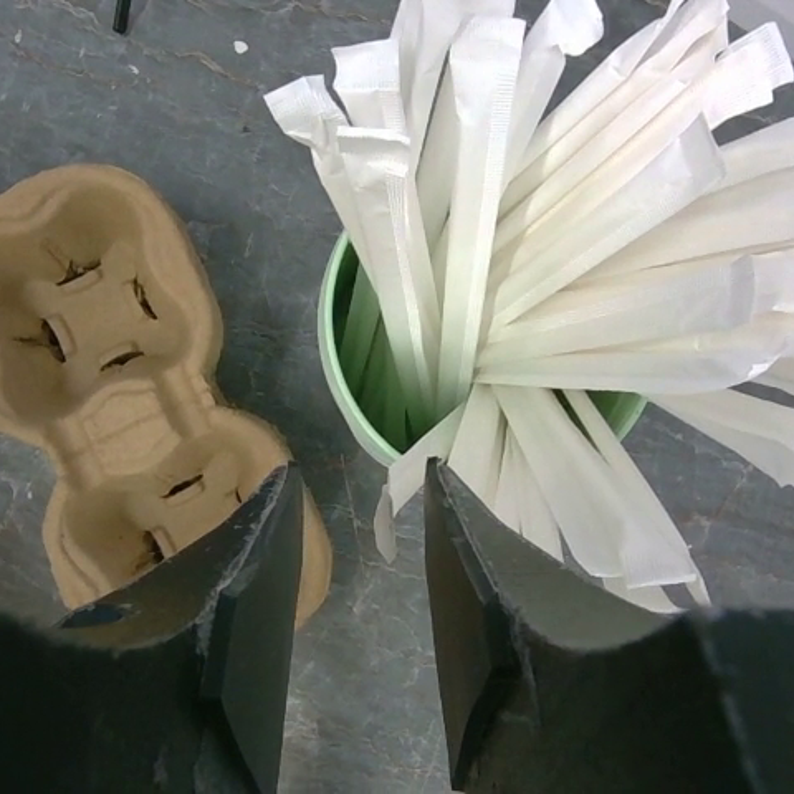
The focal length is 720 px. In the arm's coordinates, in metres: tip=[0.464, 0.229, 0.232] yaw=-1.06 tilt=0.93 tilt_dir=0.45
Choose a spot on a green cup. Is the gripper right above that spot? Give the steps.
Green cup: pixel (386, 439)
Spot straight below the gripper: (336, 449)
Error right in the image ≈ 0.011 m
Error up in the image ≈ 0.008 m
Image right, in the arm's axes = (cos(yaw), sin(yaw)) = (cos(-1.06), sin(-1.06)) = (0.489, -0.872)
Image up, in the arm's axes = (-sin(yaw), cos(yaw)) = (0.872, 0.489)
Move = error right × image right + error up × image up = 0.011 × (0.489, -0.872) + 0.008 × (0.872, 0.489) = (0.012, -0.006) m
Target = tip + move = (0.464, 0.229) + (0.012, -0.006) = (0.476, 0.223) m
Distance to move = √(0.012² + (-0.006)²) = 0.013 m
Lined up (within 0.02 m)? 0.013 < 0.02, so yes
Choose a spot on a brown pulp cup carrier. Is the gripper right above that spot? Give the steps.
Brown pulp cup carrier: pixel (68, 296)
Spot straight below the gripper: (336, 449)
Error right in the image ≈ -0.124 m
Error up in the image ≈ 0.071 m
Image right, in the arm's axes = (cos(yaw), sin(yaw)) = (cos(-1.06), sin(-1.06)) = (0.489, -0.872)
Image up, in the arm's axes = (-sin(yaw), cos(yaw)) = (0.872, 0.489)
Move = error right × image right + error up × image up = -0.124 × (0.489, -0.872) + 0.071 × (0.872, 0.489) = (0.001, 0.143) m
Target = tip + move = (0.464, 0.229) + (0.001, 0.143) = (0.465, 0.372) m
Distance to move = √(0.001² + 0.143²) = 0.143 m
Lined up (within 0.02 m)? 0.143 ≥ 0.02, so no
